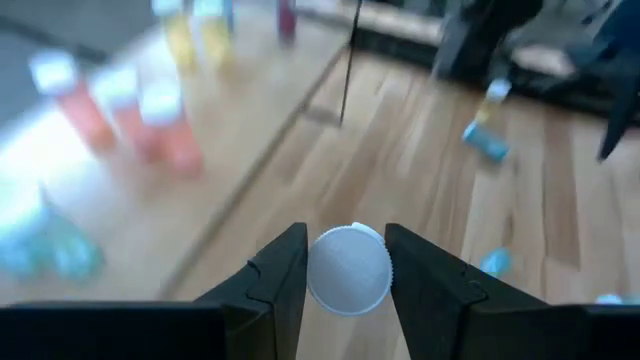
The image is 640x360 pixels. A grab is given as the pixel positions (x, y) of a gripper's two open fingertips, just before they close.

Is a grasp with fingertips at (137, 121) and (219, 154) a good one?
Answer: No

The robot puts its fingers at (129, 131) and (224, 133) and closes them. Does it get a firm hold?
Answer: No

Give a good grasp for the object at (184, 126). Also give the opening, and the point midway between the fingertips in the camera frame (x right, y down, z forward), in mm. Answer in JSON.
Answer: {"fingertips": [[157, 165], [191, 111]], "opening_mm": 54, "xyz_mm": [-102, -32, 225]}

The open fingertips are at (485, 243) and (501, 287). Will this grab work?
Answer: Yes

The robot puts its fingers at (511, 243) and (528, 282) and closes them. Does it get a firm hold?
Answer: No

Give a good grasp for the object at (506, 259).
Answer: [[487, 246], [503, 283]]

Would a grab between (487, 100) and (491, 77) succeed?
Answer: No

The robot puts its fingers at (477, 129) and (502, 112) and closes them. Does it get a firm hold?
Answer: No

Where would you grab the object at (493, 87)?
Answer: [[476, 97], [504, 109]]

